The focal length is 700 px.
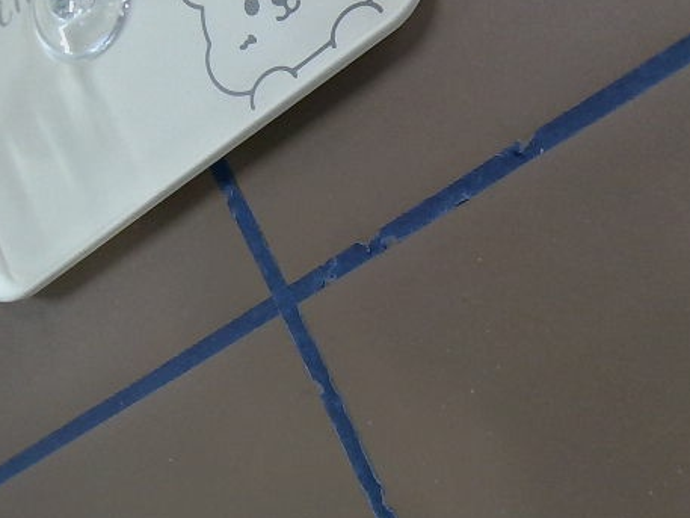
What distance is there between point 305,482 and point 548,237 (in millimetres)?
160

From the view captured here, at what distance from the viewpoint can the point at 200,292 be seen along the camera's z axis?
0.357m

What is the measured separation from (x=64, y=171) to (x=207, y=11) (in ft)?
0.395

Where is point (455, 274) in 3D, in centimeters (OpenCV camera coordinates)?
(4.8, 0.7, 29.9)

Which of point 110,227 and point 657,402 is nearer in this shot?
point 657,402

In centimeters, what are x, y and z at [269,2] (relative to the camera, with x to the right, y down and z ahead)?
(-3.6, -12.3, 33.9)

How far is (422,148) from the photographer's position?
0.306m

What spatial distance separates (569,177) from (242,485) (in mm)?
213

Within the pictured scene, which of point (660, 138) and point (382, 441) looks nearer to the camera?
point (660, 138)

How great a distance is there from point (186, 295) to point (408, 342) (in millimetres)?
122

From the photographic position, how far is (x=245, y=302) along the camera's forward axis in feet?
1.134

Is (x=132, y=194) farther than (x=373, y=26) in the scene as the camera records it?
Yes

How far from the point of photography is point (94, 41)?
387mm

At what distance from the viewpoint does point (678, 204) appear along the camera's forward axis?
0.851 ft

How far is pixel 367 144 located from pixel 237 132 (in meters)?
0.064

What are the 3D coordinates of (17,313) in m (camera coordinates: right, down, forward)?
(-0.186, 0.031, 0.413)

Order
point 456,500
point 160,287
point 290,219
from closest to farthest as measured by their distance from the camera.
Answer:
1. point 456,500
2. point 290,219
3. point 160,287

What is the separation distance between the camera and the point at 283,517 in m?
0.334

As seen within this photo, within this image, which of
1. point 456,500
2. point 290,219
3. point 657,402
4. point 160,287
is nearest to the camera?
point 657,402

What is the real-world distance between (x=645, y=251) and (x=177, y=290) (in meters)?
0.226

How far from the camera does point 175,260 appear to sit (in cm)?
36.4

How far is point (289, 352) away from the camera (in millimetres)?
334

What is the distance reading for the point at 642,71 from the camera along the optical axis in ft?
0.873
